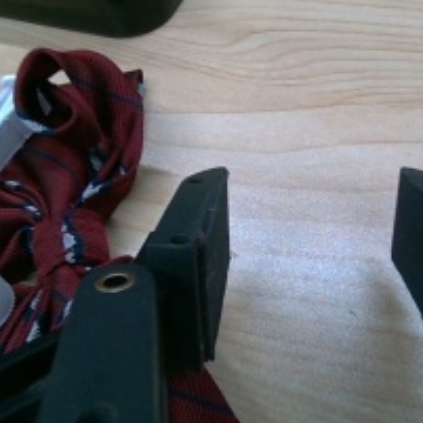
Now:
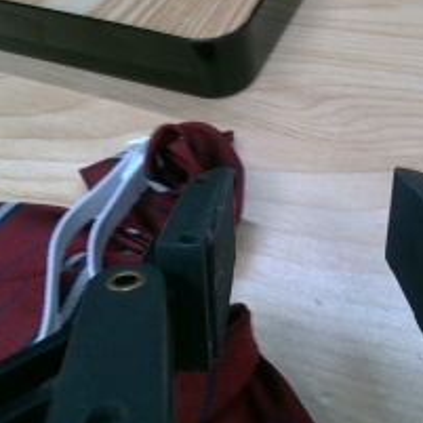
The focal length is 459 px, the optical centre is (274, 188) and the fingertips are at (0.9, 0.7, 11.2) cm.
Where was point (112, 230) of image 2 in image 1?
out of view
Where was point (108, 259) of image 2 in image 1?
out of view
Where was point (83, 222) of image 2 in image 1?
out of view
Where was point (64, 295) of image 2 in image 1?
out of view
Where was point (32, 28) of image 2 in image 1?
out of view
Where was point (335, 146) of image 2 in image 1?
[260, 83]
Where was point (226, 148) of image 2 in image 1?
[125, 84]
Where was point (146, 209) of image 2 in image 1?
[29, 157]
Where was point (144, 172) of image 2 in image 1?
[17, 109]
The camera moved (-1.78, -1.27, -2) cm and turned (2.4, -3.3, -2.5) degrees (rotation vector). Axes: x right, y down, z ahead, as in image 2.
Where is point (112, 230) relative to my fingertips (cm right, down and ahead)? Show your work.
In image 1: out of view, so can't triangulate
Depth by eye ≈ 14.5 cm
Right of the camera = (x - centre x) × depth / focal length = (112 - 274) × 14.5 / 459 = -5.1 cm
Down from the camera = (y - centre y) × depth / focal length = (230 - 188) × 14.5 / 459 = 1.3 cm
From the fingertips = (right, down, depth) - fingertips = (-5.1, 1.3, 14.5) - (0.9, 0.7, 11.2) = (-6.0, 0.6, 3.3) cm
Would the fingertips close on that exact spot? no
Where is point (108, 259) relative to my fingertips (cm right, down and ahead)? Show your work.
In image 1: out of view, so can't triangulate
Depth by eye ≈ 13.9 cm
Right of the camera = (x - centre x) × depth / focal length = (108 - 274) × 13.9 / 459 = -5.0 cm
Down from the camera = (y - centre y) × depth / focal length = (259 - 188) × 13.9 / 459 = 2.2 cm
From the fingertips = (right, down, depth) - fingertips = (-5.0, 2.2, 13.9) - (0.9, 0.7, 11.2) = (-5.9, 1.5, 2.7) cm
Would the fingertips close on that exact spot? no
